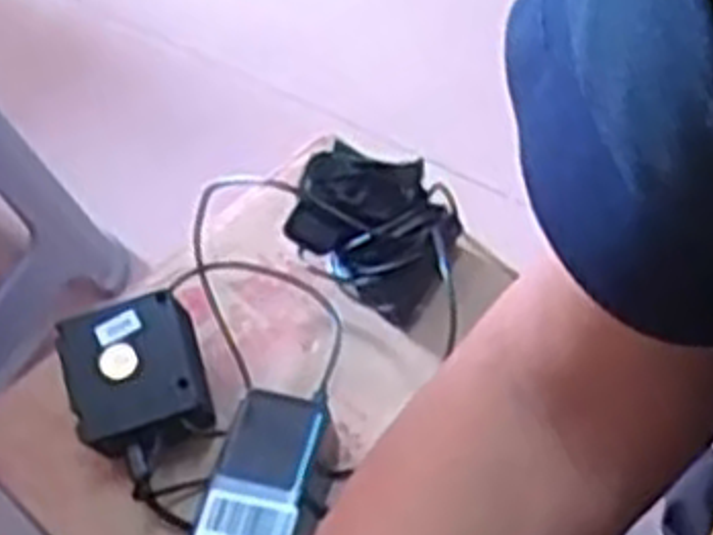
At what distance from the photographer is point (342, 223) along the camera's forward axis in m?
0.842

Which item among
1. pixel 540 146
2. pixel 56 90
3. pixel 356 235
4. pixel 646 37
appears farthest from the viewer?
pixel 56 90

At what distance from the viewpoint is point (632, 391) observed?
0.412m

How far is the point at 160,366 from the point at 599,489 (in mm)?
427

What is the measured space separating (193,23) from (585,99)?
3.579 ft

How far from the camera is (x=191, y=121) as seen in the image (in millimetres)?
1402

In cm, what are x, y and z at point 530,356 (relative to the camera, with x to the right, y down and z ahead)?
(5.4, 2.7, 42.2)

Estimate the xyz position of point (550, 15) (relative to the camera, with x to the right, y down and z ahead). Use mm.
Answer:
(55, -70, 388)

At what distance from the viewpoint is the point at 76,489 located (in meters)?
0.828

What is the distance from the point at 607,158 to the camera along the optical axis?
0.354 m

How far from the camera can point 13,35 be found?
1324 mm

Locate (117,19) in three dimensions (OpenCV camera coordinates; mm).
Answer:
(-227, -237, 1380)

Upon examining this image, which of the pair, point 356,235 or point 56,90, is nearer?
point 356,235

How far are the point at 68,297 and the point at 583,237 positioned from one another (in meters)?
0.821

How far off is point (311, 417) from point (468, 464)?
0.367 metres

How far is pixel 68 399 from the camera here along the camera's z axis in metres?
0.805

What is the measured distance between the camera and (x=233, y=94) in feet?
4.640

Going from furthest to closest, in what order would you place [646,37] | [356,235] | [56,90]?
[56,90] > [356,235] > [646,37]

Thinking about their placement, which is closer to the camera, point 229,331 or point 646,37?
point 646,37

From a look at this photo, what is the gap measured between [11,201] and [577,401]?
0.715m

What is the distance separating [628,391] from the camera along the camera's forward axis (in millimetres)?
412

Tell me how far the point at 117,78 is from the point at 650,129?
1.079 meters

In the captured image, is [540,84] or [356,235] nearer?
[540,84]
